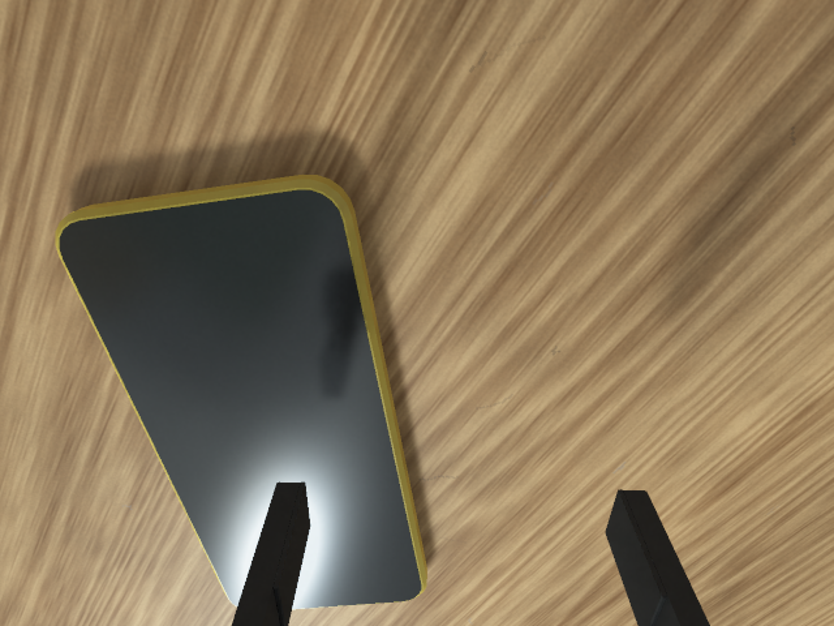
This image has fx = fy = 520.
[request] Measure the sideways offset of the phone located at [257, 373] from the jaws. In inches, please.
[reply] It's 2.1 in to the left.
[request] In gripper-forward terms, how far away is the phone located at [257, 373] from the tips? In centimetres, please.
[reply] 2.7 cm in the pointing direction.
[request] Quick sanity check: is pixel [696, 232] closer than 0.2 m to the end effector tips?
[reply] yes
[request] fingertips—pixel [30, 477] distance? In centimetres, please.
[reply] 14.7 cm in a straight line.
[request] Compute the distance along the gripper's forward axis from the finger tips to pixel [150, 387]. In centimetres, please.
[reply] 2.7 cm from the fingertips.
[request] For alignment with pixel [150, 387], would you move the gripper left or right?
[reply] Left, no doubt.
